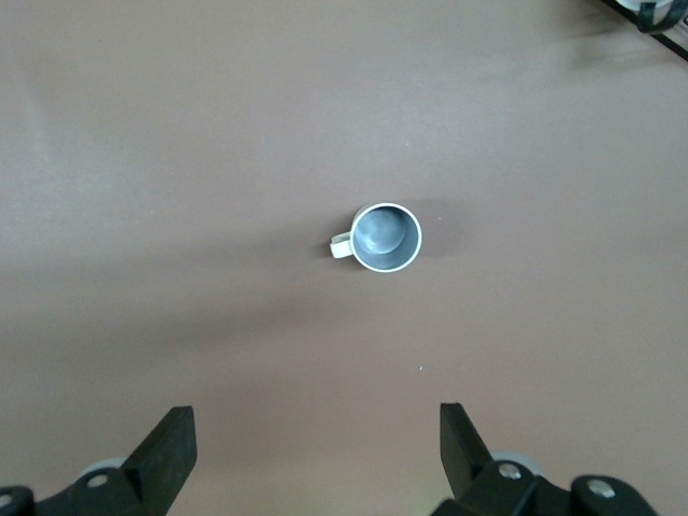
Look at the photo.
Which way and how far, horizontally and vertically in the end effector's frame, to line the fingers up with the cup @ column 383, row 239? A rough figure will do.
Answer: right by 66 mm / up by 40 mm
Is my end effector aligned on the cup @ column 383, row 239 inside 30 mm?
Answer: no
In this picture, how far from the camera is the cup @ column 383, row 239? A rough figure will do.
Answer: approx. 580 mm
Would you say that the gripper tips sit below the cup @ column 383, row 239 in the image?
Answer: yes
